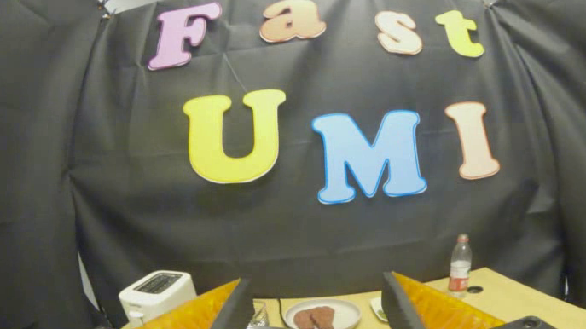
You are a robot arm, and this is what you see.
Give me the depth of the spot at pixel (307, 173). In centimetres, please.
About 88.2 cm.
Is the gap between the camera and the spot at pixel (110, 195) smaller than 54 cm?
Nope.
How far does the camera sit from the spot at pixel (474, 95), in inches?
About 33.6 in.
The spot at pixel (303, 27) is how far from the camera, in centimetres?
About 97.9 cm.
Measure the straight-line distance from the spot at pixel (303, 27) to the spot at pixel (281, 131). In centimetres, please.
About 51.5 cm.
